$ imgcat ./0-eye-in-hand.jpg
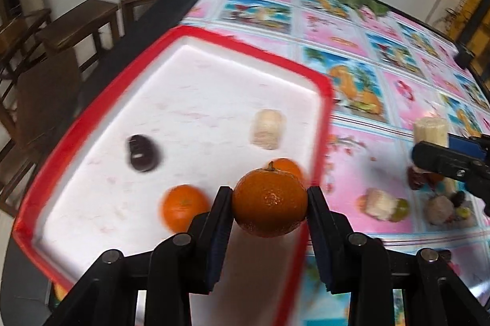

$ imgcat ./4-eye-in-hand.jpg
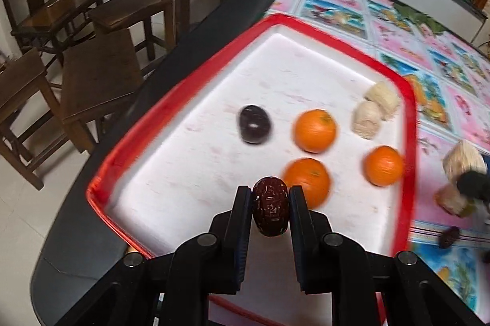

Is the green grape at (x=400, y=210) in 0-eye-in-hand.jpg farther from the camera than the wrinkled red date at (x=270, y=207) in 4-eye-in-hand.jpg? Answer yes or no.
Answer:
Yes.
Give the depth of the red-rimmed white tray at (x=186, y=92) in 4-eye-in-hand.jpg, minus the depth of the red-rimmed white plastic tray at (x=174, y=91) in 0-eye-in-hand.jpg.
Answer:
-0.056 m.
